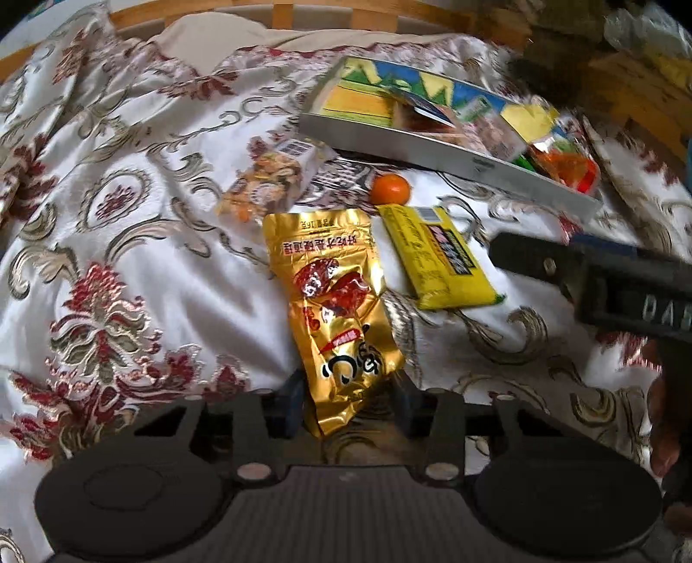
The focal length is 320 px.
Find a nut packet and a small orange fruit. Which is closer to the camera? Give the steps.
Nut packet: at (323, 255), depth ≈ 14.4 cm
Small orange fruit: at (390, 188), depth ≈ 25.3 cm
Compare the depths: 14.4 < 25.3
Closer: nut packet
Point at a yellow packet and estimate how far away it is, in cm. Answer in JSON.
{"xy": [445, 274], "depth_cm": 18.9}
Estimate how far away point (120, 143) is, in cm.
21.4
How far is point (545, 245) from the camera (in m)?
0.11
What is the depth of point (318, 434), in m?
0.13
